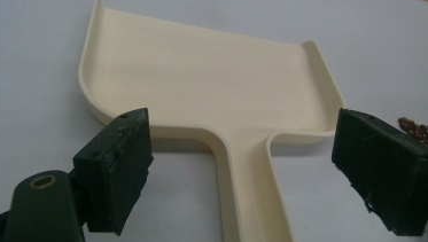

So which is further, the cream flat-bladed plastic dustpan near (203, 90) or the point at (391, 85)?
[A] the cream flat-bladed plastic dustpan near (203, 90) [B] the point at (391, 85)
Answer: B
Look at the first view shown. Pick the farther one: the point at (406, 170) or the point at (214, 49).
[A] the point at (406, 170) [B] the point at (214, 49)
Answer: B
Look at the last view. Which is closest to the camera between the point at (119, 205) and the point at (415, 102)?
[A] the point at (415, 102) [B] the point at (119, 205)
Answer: B
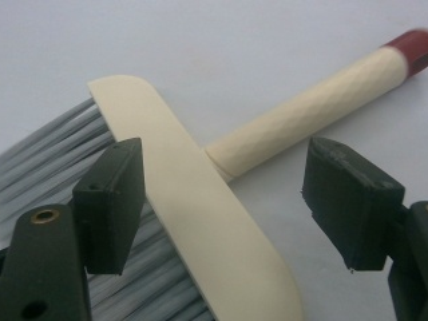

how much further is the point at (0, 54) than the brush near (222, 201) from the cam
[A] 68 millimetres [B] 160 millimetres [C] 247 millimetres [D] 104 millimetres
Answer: D
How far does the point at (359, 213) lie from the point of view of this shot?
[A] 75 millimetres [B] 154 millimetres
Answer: A
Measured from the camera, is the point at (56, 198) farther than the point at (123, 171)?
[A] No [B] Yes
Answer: B
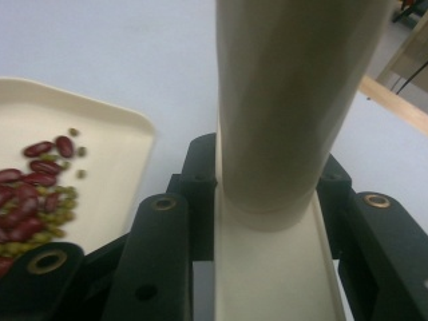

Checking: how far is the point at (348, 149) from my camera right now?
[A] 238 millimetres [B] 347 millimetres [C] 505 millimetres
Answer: A
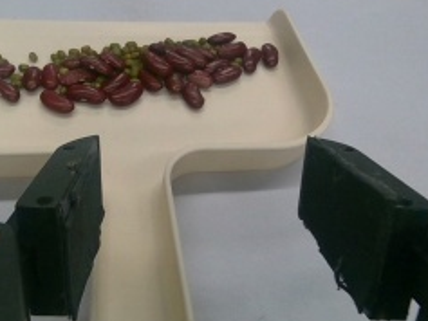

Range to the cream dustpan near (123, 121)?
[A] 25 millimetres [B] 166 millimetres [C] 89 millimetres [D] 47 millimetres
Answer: B
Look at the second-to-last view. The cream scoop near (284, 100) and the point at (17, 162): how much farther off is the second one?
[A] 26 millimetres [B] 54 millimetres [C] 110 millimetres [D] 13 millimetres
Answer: C
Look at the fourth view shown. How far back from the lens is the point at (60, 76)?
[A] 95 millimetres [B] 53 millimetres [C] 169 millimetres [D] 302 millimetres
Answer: C
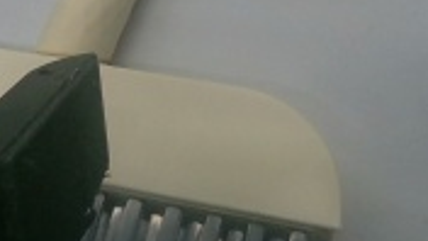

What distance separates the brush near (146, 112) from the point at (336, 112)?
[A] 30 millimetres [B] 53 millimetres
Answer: B
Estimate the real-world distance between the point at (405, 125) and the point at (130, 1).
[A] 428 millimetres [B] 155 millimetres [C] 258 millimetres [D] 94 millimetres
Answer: D
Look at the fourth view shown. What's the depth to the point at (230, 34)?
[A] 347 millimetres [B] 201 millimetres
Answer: B
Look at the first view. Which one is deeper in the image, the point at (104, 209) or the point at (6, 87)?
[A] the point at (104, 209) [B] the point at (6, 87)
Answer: B
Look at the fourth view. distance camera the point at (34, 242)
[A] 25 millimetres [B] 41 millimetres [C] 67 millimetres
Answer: C
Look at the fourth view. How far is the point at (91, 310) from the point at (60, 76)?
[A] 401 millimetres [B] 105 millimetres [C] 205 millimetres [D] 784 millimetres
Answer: B
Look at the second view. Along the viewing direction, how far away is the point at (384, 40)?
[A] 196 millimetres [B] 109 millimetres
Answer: A
